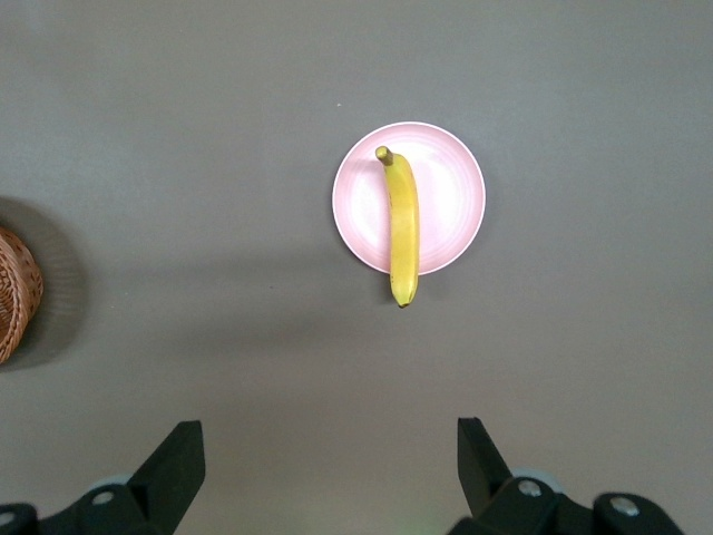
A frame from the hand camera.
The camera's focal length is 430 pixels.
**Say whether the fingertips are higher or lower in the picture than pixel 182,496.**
Higher

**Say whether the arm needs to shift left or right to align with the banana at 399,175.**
Right

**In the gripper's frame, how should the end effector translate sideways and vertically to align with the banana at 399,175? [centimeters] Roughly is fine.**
6 centimeters to the right, 13 centimeters up

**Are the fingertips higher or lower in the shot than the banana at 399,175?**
Lower

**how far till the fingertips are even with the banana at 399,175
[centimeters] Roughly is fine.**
36 centimeters

